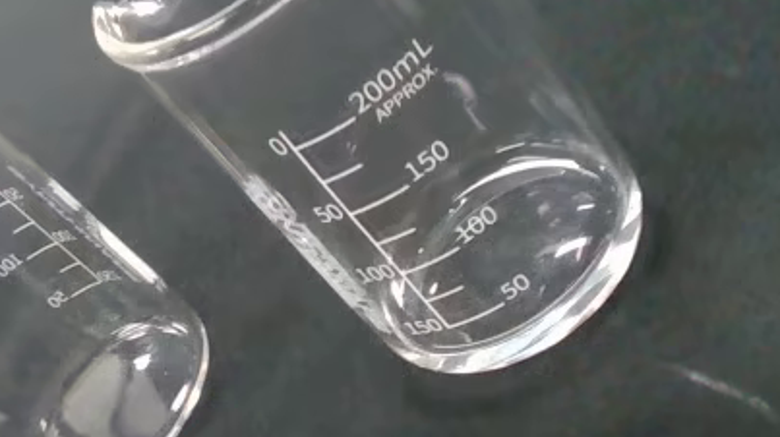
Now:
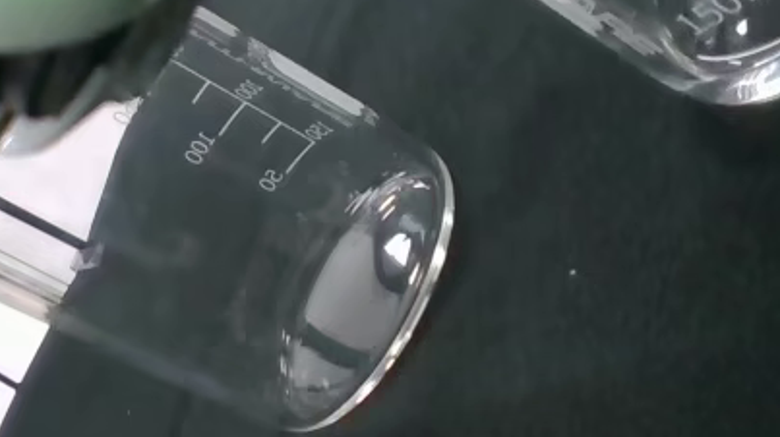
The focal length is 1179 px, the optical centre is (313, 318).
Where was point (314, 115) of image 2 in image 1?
[111, 267]
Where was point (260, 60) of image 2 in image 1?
[86, 224]
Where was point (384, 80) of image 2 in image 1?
[147, 225]
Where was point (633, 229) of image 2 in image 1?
[342, 426]
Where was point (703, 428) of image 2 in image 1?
out of view
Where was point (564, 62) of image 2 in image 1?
[303, 281]
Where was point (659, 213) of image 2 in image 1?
[360, 421]
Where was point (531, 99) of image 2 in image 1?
[275, 299]
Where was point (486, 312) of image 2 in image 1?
out of view
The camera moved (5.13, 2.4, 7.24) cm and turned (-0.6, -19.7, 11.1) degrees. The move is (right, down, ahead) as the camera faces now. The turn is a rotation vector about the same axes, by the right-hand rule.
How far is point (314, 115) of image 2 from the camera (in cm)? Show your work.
In image 1: (111, 267)
Lens distortion: small
Without the rotation = (111, 267) rotated by (0.6, 19.7, -11.1) degrees = (511, 255)
Disparity in x = 511 − 314 = 197 px
Pixels from centre = 511 − 313 = 198 px
Depth = (focal length × move right − pixels from centre × move ahead) / disparity = (1179 × 5.13 − 198 × 7.24) / 197 = (6048.27 − 1433.52) / 197 = 4614.75 / 197 = 23.4 cm
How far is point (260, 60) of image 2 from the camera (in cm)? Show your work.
In image 1: (86, 224)
Lens distortion: small
Without the rotation = (86, 224) rotated by (0.6, 19.7, -11.1) degrees = (478, 218)
Disparity in x = 478 − 260 = 218 px
Pixels from centre = 478 − 313 = 165 px
Depth = (focal length × move right − pixels from centre × move ahead) / disparity = (1179 × 5.13 − 165 × 7.24) / 218 = (6048.27 − 1194.6) / 218 = 4853.67 / 218 = 22.3 cm
